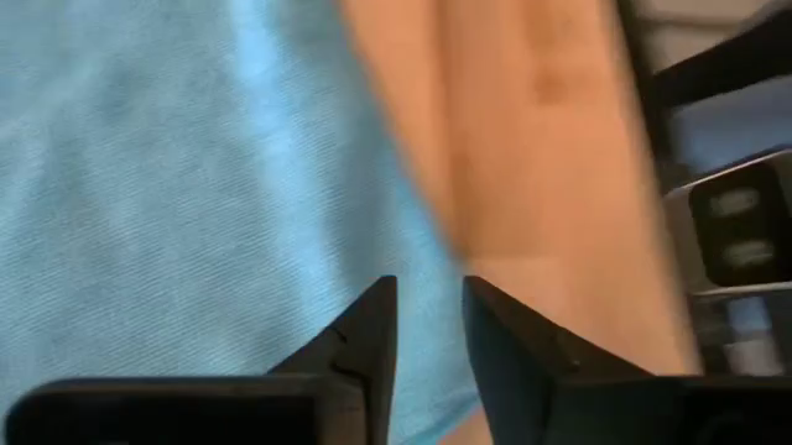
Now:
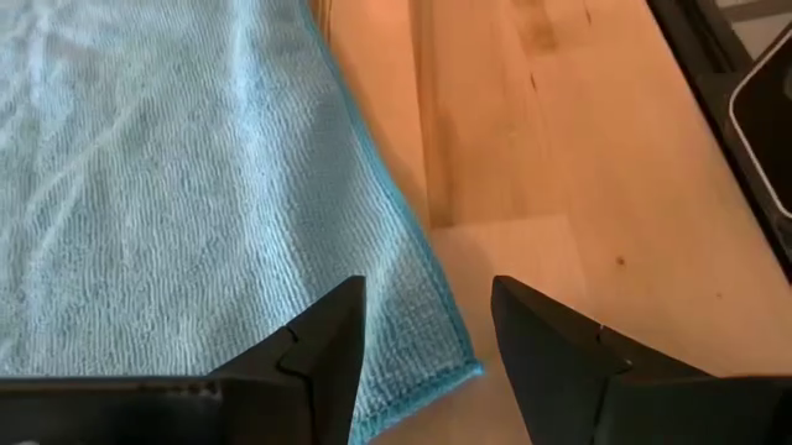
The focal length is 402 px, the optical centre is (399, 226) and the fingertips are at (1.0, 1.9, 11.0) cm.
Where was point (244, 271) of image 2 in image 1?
[279, 281]
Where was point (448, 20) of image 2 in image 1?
[472, 46]
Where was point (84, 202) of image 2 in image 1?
[53, 178]
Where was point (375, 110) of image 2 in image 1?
[405, 135]
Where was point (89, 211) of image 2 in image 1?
[64, 193]
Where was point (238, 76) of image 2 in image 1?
[253, 61]
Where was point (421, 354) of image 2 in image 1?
[439, 381]
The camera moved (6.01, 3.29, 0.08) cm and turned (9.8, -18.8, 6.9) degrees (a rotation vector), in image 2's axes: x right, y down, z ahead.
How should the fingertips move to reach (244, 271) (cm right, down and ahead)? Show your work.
Same point in image 1: (279, 281)
Lens distortion: small
With the camera's turn undone = (279, 281) rotated by (-9.8, 18.8, -6.9) degrees = (424, 357)
Disparity in x = 424 - 244 = 180 px
Pixels from centre = 424 - 399 = 25 px
Depth = (focal length * move right - pixels from centre * move ahead) / disparity = (402 * 6.01 - 25 * 0.08) / 180 = (2416.02 - 2) / 180 = 2414.02 / 180 = 13.4 cm
Right of the camera = (x - centre x) * depth / focal length = (244 - 399) * 13.4 / 402 = -5.2 cm
Down from the camera = (y - centre y) * depth / focal length = (271 - 226) * 13.4 / 402 = 1.5 cm
From the fingertips = (right, down, depth) - fingertips = (-5.2, 1.5, 13.4) - (1.0, 1.9, 11.0) = (-6.2, -0.4, 2.4) cm
Would closing now pinch that exact spot? no
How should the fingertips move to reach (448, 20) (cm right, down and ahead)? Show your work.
Same point in image 1: (472, 46)
Lens distortion: small
With the camera's turn undone = (472, 46) rotated by (-9.8, 18.8, -6.9) degrees = (592, 93)
Disparity in x = 592 - 448 = 144 px
Pixels from centre = 592 - 399 = 193 px
Depth = (focal length * move right - pixels from centre * move ahead) / disparity = (402 * 6.01 - 193 * 0.08) / 144 = (2416.02 - 15.44) / 144 = 2400.58 / 144 = 16.7 cm
Right of the camera = (x - centre x) * depth / focal length = (448 - 399) * 16.7 / 402 = 2.0 cm
Down from the camera = (y - centre y) * depth / focal length = (20 - 226) * 16.7 / 402 = -8.6 cm
From the fingertips = (right, down, depth) - fingertips = (2.0, -8.6, 16.7) - (1.0, 1.9, 11.0) = (1.0, -10.5, 5.7) cm
Would closing now pinch that exact spot? no
